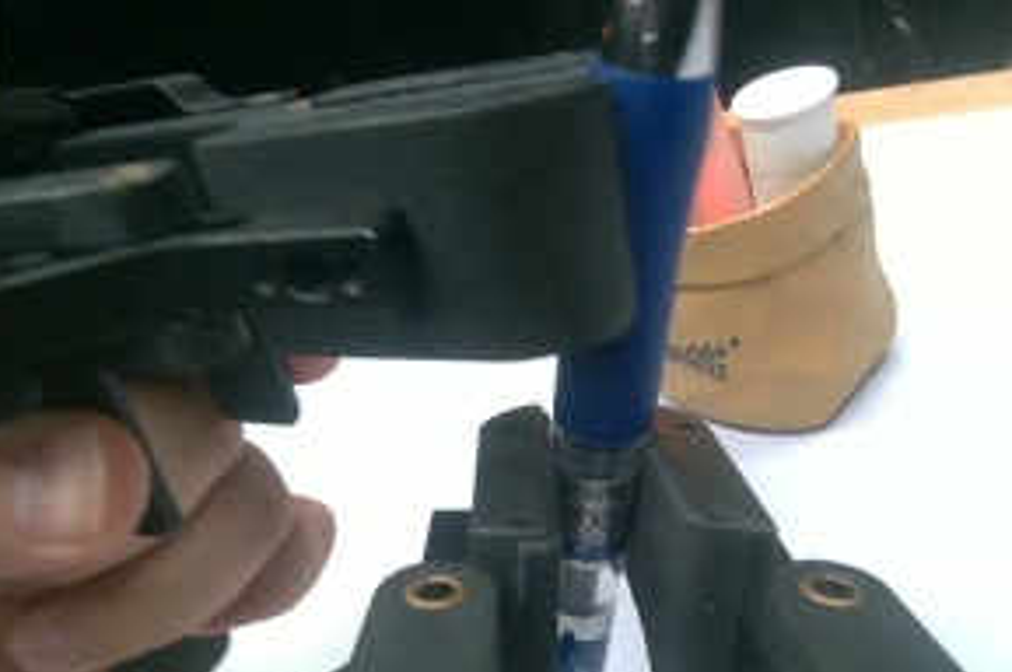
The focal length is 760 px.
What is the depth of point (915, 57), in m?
1.676
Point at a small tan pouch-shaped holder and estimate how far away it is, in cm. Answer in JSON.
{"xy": [775, 299], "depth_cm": 21.1}
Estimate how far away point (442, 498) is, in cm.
29.2
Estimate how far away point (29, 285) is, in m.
0.060
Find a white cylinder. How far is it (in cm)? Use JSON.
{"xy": [786, 120], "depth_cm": 19.3}
